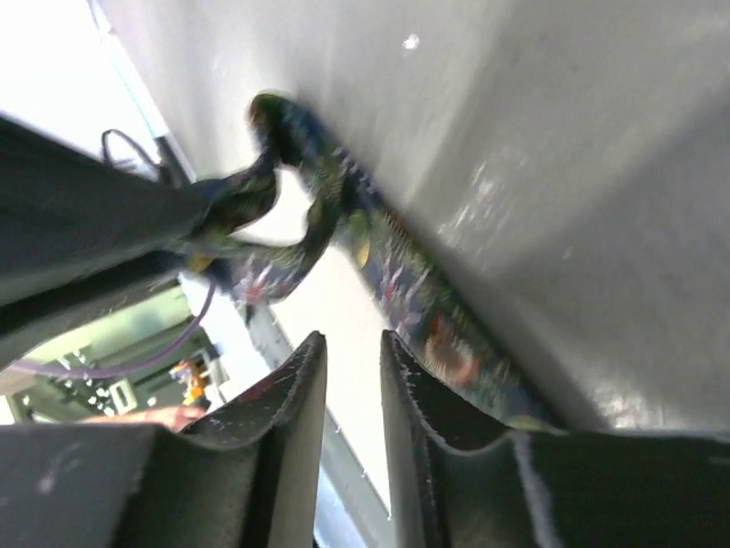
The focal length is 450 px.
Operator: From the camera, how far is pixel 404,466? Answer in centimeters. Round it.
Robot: About 7 centimeters from the camera.
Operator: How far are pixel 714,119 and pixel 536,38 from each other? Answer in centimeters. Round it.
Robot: ~3 centimeters
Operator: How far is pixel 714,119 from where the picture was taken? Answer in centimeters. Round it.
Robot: The depth is 6 centimeters.
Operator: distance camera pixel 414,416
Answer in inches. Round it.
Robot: 3 inches or so.
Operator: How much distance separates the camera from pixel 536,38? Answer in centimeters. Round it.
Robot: Pixel 536,38 sits about 8 centimeters away.
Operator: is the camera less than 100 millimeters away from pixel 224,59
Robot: no
